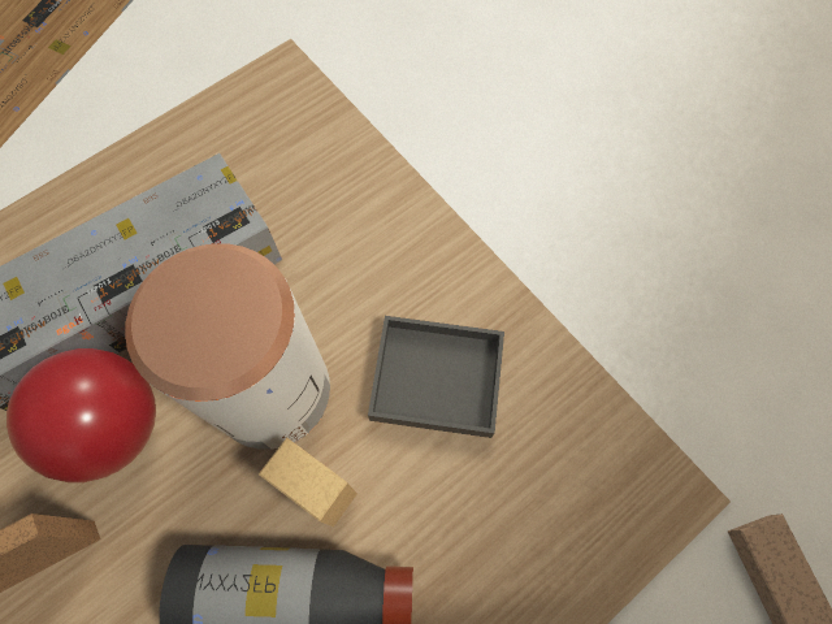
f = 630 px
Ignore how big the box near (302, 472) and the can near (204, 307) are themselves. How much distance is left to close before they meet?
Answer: 0.8 centimetres
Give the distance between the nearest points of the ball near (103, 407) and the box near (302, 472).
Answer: 6.7 centimetres
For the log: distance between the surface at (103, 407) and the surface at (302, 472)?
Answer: 9.9 centimetres
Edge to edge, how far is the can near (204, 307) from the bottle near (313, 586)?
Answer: 4.9 centimetres
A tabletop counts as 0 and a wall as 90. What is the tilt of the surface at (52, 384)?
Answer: 12°
